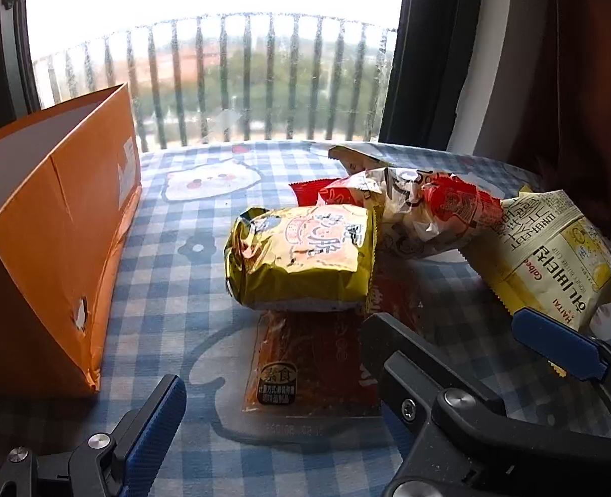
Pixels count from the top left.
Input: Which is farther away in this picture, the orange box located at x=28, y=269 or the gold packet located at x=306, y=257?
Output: The gold packet is further away.
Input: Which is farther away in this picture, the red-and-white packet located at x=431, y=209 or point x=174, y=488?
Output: The red-and-white packet located at x=431, y=209 is further away.
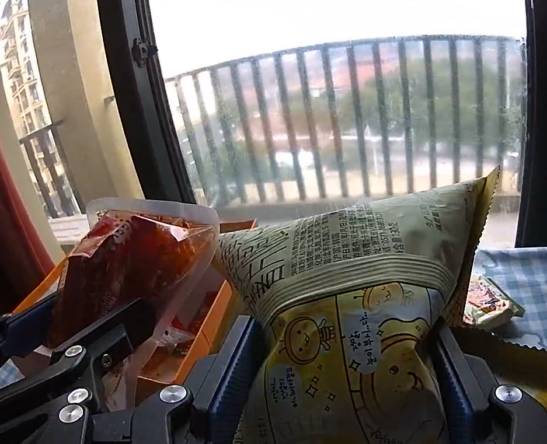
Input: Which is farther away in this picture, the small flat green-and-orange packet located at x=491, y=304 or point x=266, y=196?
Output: Point x=266, y=196 is further away.
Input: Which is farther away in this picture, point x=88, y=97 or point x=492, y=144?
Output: Point x=88, y=97 is further away.
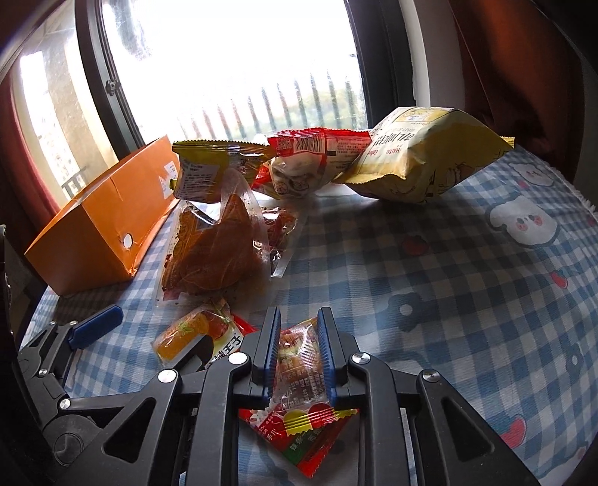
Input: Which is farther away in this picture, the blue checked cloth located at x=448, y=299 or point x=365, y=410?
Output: The blue checked cloth located at x=448, y=299 is further away.
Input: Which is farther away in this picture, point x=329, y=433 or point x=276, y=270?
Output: Point x=276, y=270 is further away.
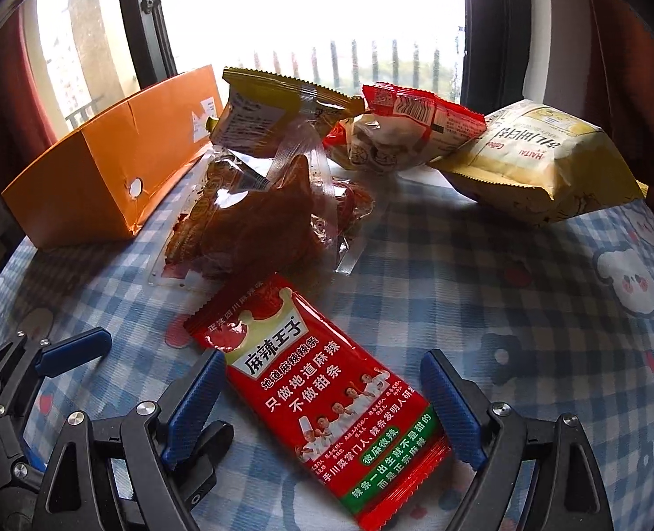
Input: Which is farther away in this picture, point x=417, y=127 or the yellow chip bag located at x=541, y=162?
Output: Point x=417, y=127 is further away.
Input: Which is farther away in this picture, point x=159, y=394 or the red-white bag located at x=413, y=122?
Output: The red-white bag located at x=413, y=122 is further away.
